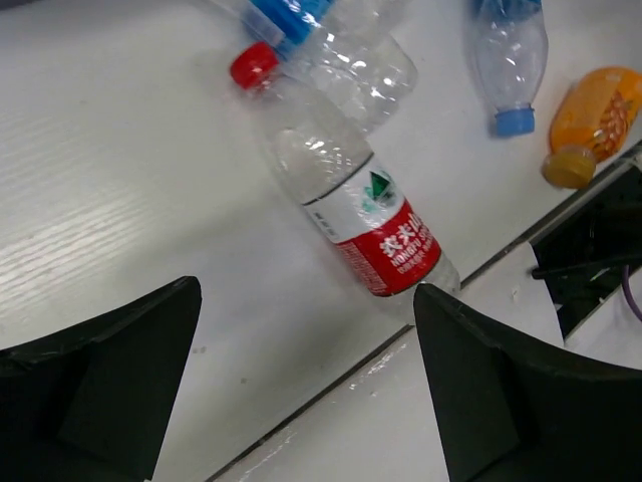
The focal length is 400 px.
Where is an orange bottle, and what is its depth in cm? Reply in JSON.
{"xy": [596, 115], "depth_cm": 37.2}
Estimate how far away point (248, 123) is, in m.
0.28
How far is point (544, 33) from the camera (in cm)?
37.2
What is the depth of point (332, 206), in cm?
25.8
